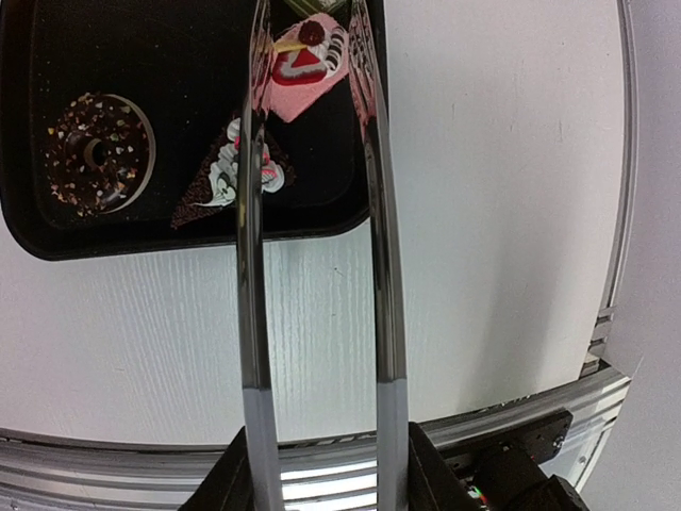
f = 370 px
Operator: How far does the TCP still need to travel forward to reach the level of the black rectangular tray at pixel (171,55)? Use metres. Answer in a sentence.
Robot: To be level with the black rectangular tray at pixel (171,55), the gripper must still advance 0.156 m.
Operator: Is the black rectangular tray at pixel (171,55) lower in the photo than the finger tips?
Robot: No.
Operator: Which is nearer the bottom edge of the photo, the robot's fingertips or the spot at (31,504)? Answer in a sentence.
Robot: The spot at (31,504) is closer to the bottom edge than the robot's fingertips.
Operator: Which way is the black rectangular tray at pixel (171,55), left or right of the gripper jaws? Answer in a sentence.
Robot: Relative to the end effector, the black rectangular tray at pixel (171,55) falls on the left.
